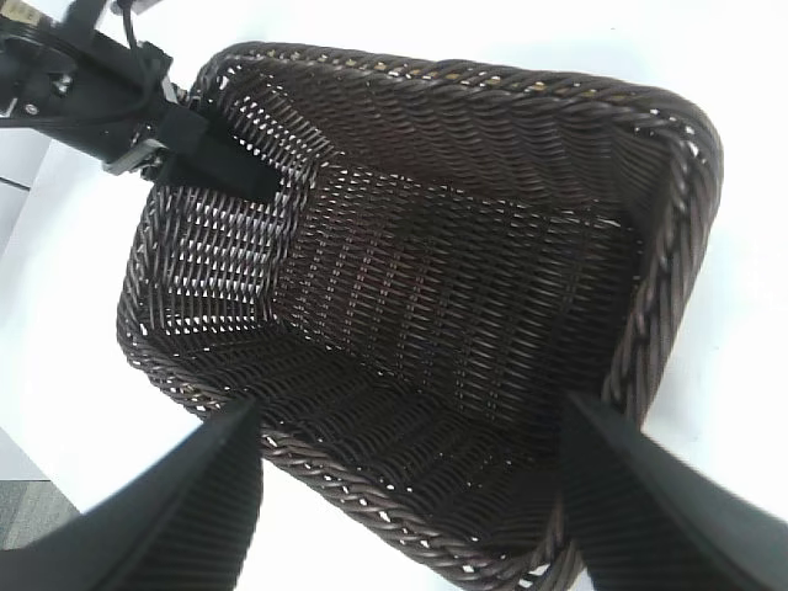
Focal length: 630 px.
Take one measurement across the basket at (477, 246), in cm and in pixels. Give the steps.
Actual span: about 18.3 cm
Edges: (322, 494), (493, 66)
Span in the image = sqrt((493 - 322)^2 + (494 - 66)^2) = 461 px
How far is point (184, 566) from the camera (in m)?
0.080
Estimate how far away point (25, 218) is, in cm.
60.9
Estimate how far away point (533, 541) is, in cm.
22.5
